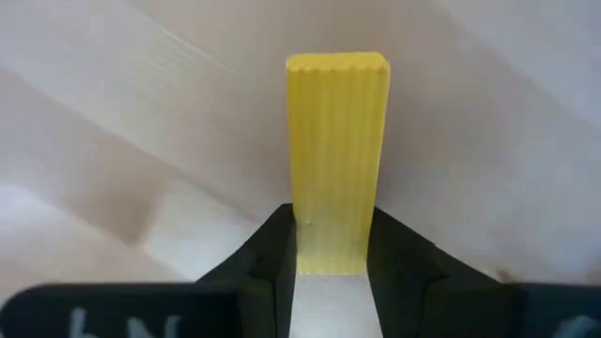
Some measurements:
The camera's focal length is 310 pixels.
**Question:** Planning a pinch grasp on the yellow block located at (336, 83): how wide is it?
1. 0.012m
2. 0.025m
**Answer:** 2

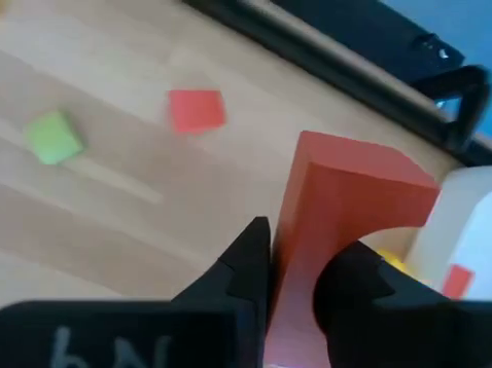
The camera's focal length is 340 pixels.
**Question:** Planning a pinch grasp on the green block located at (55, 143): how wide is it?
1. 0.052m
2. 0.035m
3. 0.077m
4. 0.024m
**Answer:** 2

